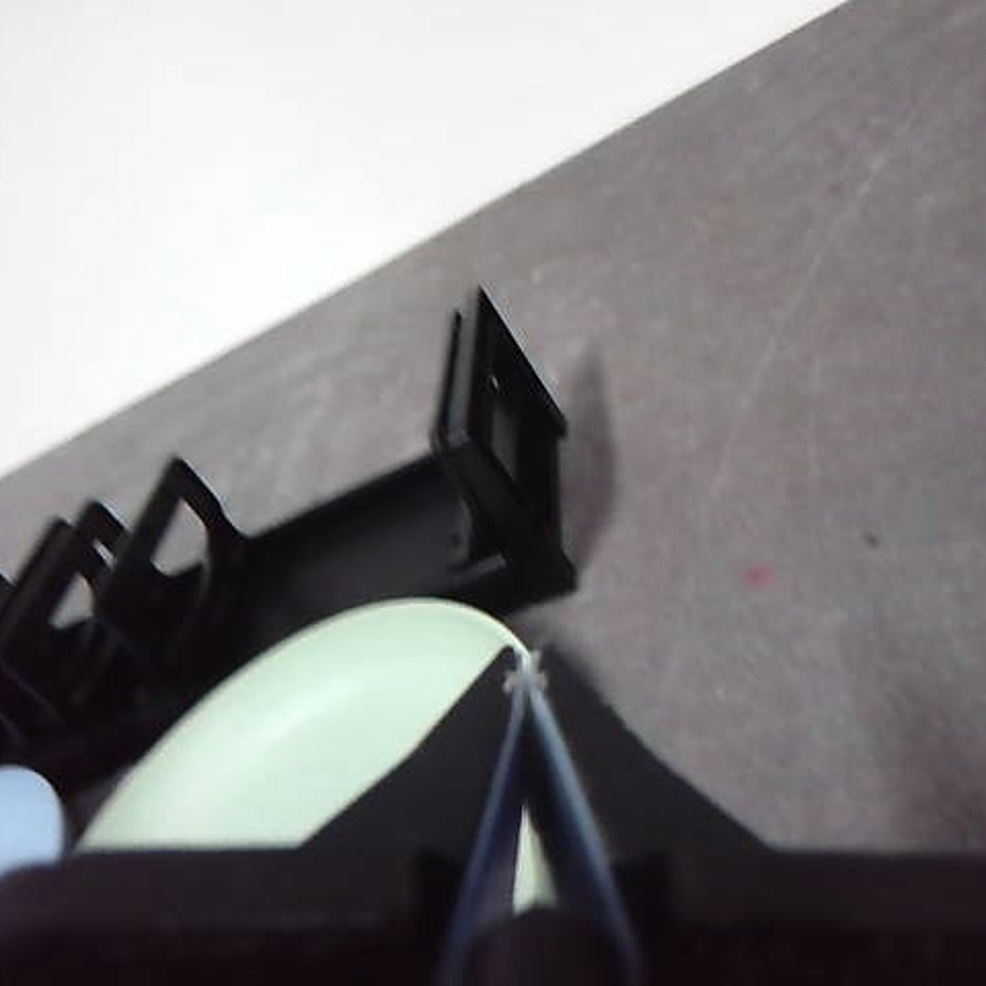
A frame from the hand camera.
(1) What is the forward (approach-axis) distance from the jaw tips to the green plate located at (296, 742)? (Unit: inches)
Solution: 6.5 in.
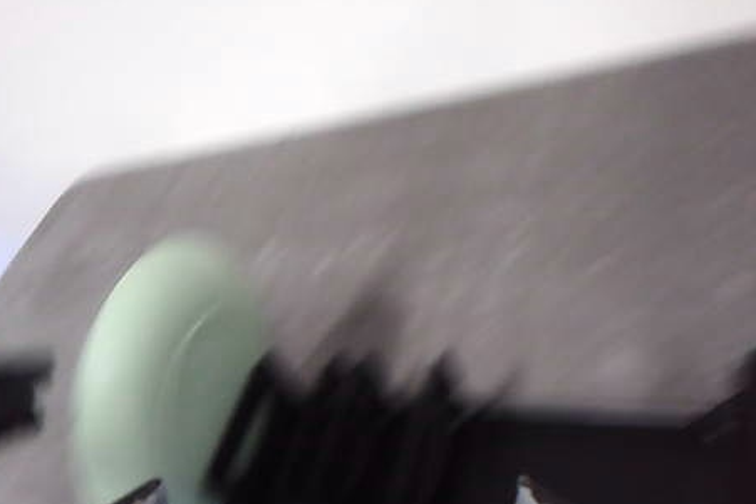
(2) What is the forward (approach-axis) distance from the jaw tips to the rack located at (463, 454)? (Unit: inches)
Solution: 11.9 in.
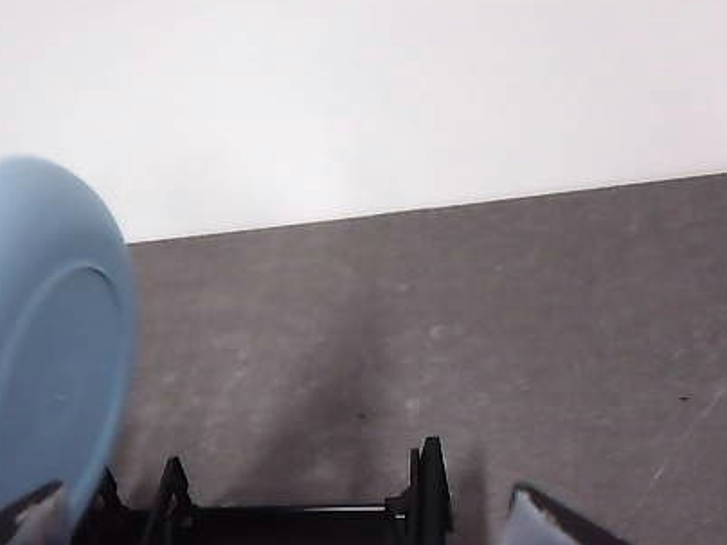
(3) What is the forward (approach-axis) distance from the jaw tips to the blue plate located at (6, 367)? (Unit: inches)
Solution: 6.7 in.
